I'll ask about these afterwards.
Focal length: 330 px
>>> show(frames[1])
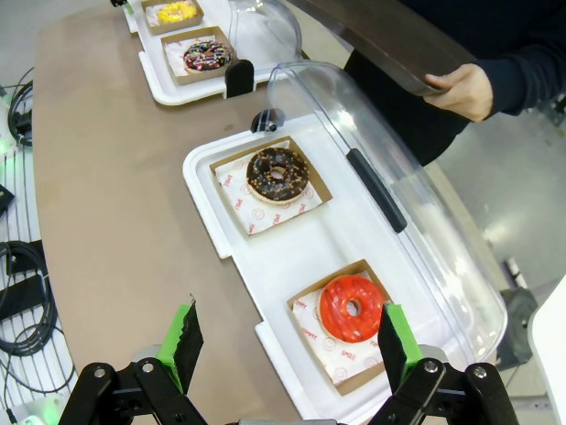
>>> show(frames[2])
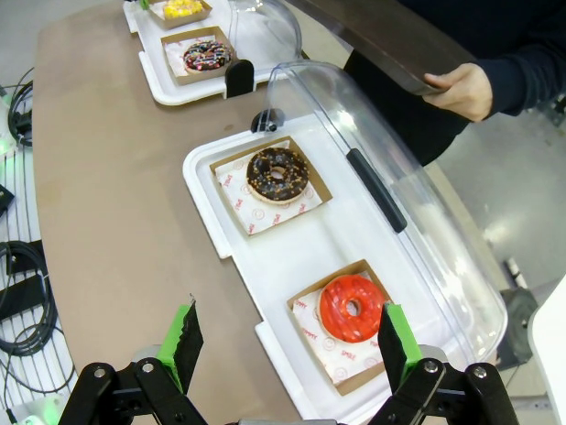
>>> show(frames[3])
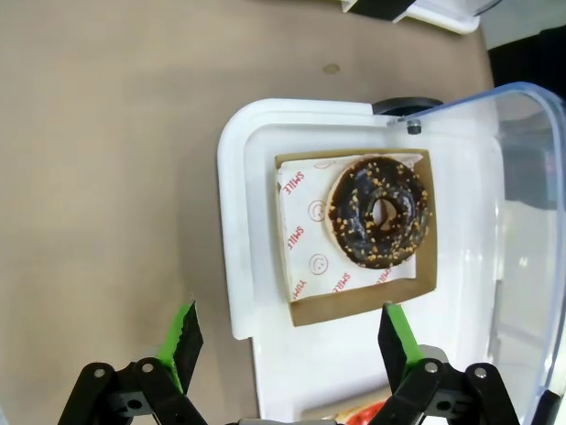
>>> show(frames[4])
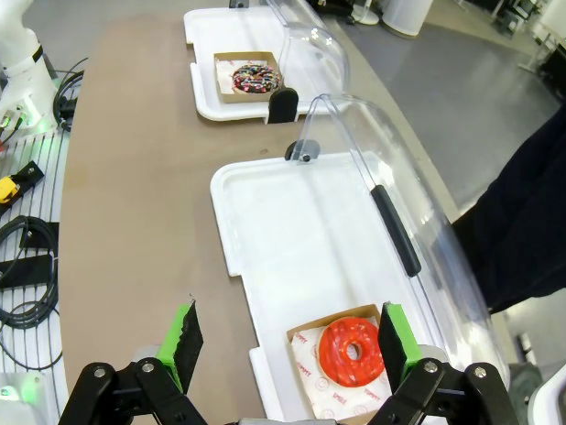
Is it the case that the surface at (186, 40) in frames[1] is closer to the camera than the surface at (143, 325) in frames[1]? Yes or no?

no

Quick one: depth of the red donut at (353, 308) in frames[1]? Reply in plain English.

Looks like 0.428 m.

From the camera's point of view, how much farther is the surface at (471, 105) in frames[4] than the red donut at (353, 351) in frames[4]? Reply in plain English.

2.030 m farther.

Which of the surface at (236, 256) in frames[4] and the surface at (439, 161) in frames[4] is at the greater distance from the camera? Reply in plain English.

The surface at (439, 161) in frames[4].

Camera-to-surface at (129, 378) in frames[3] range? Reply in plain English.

Close to 0.089 m.

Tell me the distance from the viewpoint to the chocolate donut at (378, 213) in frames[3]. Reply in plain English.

It's roughly 0.263 m from the lens.

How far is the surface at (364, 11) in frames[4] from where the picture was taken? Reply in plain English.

I'd estimate 2.760 m.

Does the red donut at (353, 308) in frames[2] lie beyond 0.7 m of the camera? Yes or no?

no

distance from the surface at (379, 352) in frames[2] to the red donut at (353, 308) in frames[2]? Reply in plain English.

Roughly 0.075 m.

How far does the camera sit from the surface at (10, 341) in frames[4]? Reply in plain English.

I'd estimate 0.438 m.

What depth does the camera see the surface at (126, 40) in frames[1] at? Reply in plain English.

0.626 m or so.

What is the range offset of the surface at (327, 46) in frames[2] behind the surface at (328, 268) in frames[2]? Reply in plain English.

The surface at (327, 46) in frames[2] sits 1.642 m further back.

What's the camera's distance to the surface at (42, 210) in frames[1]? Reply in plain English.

About 0.436 m.

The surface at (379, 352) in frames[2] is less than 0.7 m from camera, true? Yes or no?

yes

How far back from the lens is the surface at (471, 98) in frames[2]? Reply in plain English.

I'd estimate 0.351 m.

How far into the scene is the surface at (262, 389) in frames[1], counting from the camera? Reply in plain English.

Roughly 0.386 m.

